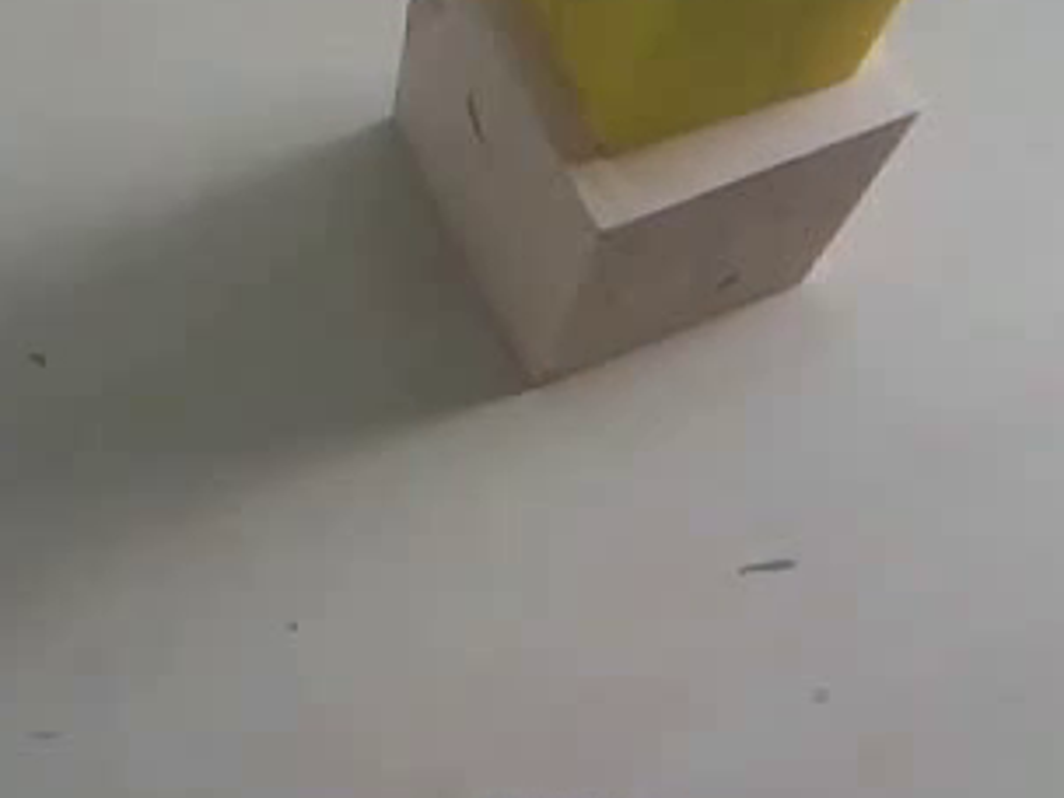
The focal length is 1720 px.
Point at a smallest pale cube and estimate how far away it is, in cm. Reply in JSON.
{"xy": [596, 250], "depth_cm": 34.5}
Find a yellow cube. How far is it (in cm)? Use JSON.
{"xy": [673, 36], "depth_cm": 30.8}
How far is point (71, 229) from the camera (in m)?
0.403
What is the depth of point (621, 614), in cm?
39.2
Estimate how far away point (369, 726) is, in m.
0.373
